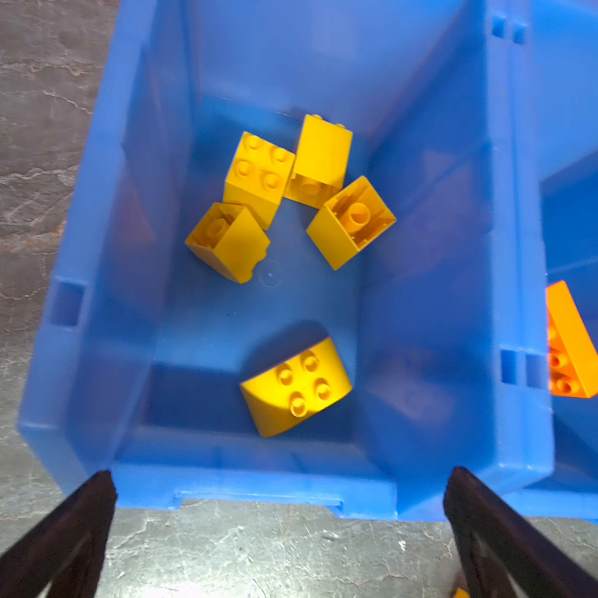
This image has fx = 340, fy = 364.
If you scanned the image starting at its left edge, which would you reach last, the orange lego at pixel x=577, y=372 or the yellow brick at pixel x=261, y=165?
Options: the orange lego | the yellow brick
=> the orange lego
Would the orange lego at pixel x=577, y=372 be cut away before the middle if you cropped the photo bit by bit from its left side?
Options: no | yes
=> no
